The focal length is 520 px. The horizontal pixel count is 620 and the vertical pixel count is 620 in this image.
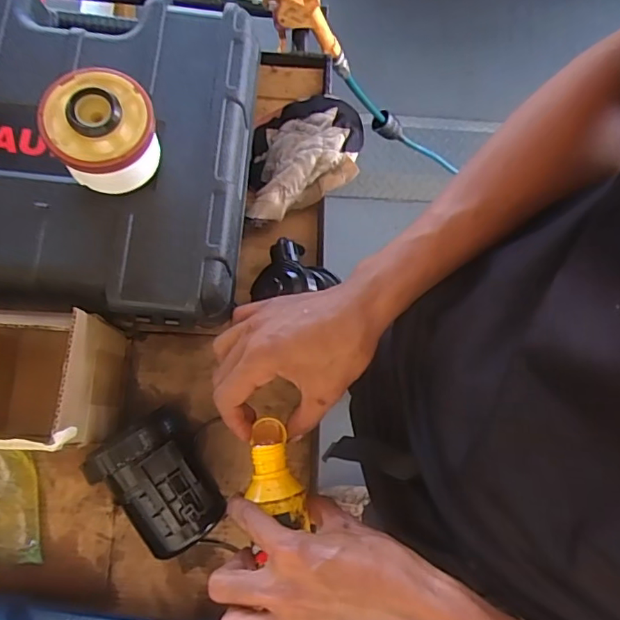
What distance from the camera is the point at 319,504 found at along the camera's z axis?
0.416 metres

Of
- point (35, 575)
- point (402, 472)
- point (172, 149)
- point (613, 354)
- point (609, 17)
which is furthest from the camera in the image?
point (609, 17)

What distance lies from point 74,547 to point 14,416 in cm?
14.2

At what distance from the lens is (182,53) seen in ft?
1.575

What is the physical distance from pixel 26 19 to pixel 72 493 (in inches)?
17.90

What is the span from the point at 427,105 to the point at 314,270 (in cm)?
153.6

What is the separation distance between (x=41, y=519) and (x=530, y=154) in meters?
0.549

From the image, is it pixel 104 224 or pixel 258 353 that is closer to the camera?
pixel 258 353

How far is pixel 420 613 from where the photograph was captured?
0.324 m

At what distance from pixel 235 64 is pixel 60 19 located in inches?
8.24

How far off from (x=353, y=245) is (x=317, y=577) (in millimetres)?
1121

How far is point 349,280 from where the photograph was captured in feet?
1.349

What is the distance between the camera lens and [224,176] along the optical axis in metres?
0.461

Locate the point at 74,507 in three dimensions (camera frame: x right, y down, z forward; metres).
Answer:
(-0.237, 0.199, 0.525)

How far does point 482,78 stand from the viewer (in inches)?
69.89

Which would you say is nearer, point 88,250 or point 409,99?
point 88,250

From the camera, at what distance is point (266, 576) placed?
0.352 metres

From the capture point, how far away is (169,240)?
440mm

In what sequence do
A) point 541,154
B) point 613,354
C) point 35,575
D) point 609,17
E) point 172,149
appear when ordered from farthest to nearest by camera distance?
point 609,17, point 35,575, point 172,149, point 541,154, point 613,354

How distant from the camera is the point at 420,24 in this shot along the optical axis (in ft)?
5.503

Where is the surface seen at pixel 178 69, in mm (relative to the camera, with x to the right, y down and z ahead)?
(-120, -219, 477)

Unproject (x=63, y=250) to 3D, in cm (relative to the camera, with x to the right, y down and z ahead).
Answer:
(-20.3, -4.9, 43.0)

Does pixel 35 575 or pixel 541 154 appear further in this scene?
pixel 35 575
